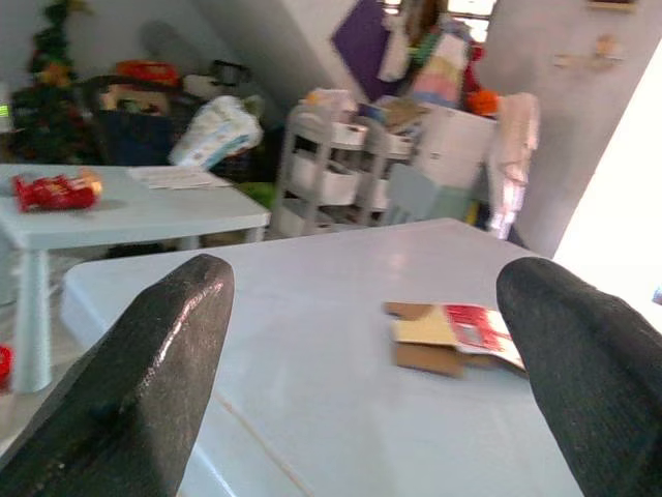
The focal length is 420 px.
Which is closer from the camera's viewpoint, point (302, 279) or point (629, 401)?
point (629, 401)

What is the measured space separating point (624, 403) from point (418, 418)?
0.835 feet

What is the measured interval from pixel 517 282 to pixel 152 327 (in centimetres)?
7.6

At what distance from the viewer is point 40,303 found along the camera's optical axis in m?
1.015

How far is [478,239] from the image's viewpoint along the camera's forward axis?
809 mm

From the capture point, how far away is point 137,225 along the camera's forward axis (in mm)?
1090

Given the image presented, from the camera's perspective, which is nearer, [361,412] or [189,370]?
[189,370]

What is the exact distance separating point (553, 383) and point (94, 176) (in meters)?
1.239

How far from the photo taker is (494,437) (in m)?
0.297

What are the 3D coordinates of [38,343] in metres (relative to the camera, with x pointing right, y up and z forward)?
(-0.728, -0.248, 1.044)

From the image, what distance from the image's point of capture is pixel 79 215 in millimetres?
1061

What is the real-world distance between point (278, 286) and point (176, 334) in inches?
14.39

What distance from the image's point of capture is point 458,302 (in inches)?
19.76

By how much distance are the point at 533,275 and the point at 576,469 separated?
0.037 m

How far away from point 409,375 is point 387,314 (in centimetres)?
9.4

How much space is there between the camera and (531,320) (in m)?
0.088

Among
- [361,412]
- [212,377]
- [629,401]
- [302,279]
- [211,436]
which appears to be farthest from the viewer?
[302,279]

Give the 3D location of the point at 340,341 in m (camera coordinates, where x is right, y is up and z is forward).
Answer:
(0.009, -0.085, 0.365)

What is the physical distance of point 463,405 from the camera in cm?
32.2

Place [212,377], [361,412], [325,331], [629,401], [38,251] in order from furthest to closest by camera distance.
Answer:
[38,251], [325,331], [361,412], [212,377], [629,401]

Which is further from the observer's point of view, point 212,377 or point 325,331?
point 325,331

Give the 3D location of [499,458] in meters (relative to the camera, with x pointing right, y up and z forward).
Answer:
(0.112, -0.143, 0.279)

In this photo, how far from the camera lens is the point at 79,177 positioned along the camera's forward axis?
42.77 inches
